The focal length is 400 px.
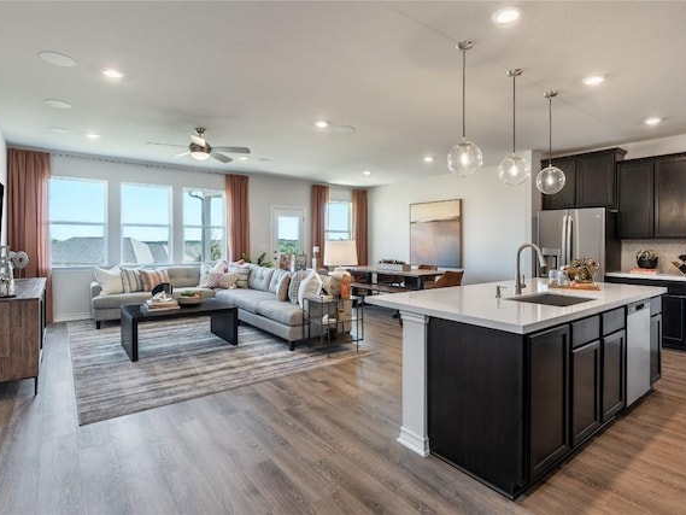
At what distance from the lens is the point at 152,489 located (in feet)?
6.76

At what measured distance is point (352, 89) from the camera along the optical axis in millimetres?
3595

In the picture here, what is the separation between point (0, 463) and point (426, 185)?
7.45 metres

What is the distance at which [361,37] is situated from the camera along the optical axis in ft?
8.80

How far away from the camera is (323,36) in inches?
105

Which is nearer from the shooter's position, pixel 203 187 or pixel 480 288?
pixel 480 288

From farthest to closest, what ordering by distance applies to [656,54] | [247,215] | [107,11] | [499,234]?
[247,215] → [499,234] → [656,54] → [107,11]

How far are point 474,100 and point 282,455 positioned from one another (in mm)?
3463

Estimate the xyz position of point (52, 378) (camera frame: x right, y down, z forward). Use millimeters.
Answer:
(-2687, 1116, 3753)

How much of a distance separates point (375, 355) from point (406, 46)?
10.1 feet

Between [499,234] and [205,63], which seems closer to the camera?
[205,63]

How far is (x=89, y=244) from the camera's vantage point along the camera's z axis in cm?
664

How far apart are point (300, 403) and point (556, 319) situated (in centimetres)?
199

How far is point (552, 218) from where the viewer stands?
565cm

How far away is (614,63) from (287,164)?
16.6ft

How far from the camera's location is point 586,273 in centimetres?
329

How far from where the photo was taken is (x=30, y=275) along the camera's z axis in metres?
5.99

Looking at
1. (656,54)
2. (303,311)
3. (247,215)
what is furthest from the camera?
(247,215)

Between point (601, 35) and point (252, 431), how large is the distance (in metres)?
3.52

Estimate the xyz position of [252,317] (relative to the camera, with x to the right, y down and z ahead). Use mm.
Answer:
(-1233, 825, 5491)

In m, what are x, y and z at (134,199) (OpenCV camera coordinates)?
(-3.60, -1.00, 6.98)

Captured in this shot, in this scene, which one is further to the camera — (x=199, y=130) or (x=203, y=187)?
(x=203, y=187)

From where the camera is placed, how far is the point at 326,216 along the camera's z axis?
9.04 meters
